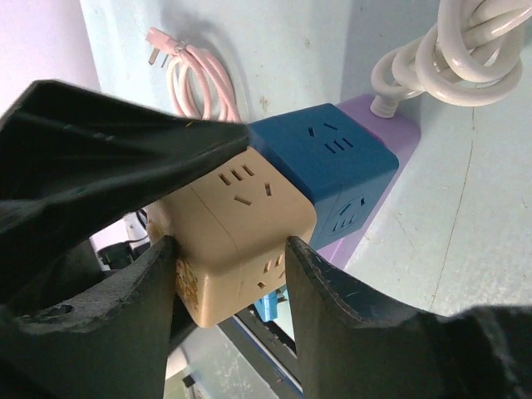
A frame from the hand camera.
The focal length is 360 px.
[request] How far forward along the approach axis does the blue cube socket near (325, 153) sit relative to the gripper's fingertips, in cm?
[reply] 4.9 cm.
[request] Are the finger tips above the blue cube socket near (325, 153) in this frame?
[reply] No.
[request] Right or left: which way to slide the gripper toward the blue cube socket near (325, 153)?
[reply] Right.
